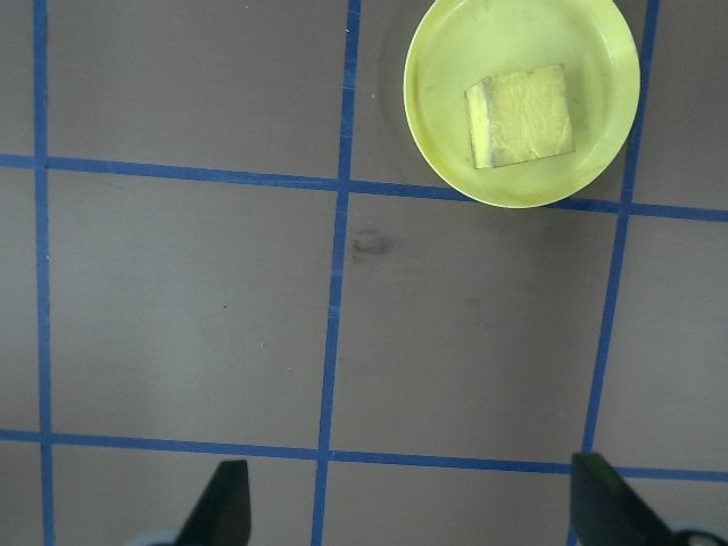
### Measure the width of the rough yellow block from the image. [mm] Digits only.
71

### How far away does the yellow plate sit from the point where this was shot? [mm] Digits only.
412

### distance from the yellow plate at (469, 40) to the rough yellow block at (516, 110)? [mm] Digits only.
87

